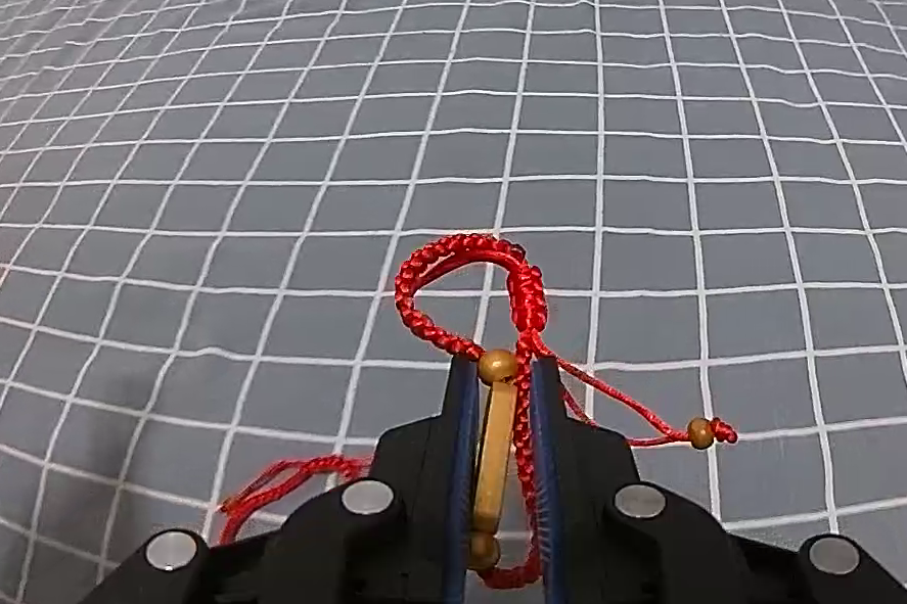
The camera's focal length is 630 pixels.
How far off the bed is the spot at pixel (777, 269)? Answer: 0 millimeters.
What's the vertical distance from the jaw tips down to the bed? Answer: 116 millimeters.
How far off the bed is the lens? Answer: 238 millimeters.
